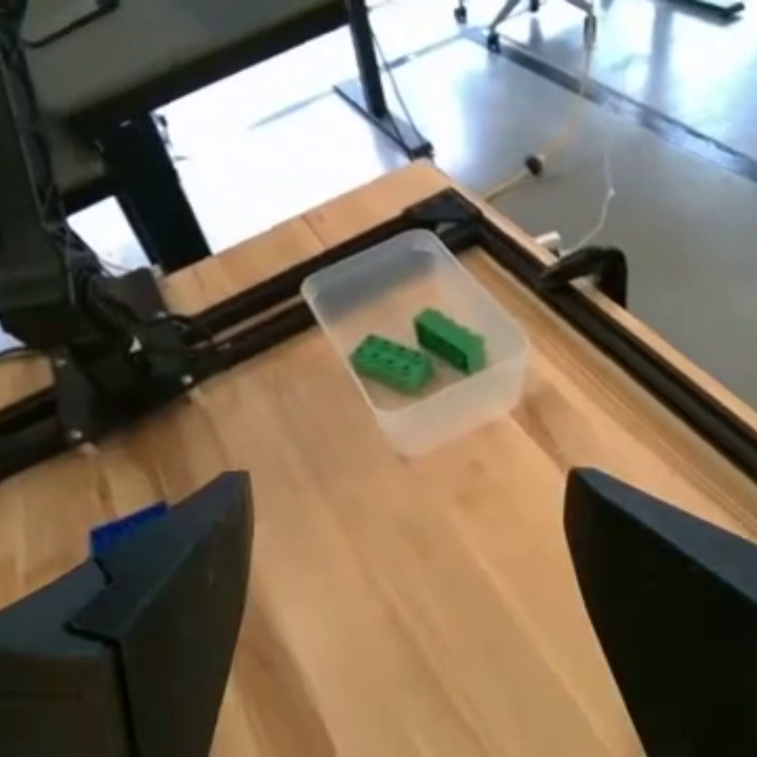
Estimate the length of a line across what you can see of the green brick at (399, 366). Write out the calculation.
Physical span: about 6.9 cm
Opposite edges: (357, 348), (429, 379)
Span in pixels = sqrt((429 - 357)^2 + (379 - 348)^2) = 78 px
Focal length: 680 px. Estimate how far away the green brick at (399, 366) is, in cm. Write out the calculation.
Distance = focal length * physical span / span in pixels = 680 * 6.9 / 78 = 60.2 cm
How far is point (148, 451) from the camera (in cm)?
59.9
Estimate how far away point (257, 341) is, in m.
0.649
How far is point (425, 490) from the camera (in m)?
0.510
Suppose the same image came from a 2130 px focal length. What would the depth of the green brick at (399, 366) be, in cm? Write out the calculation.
Distance = focal length * physical span / span in pixels = 2130 * 6.9 / 78 = 188.4 cm
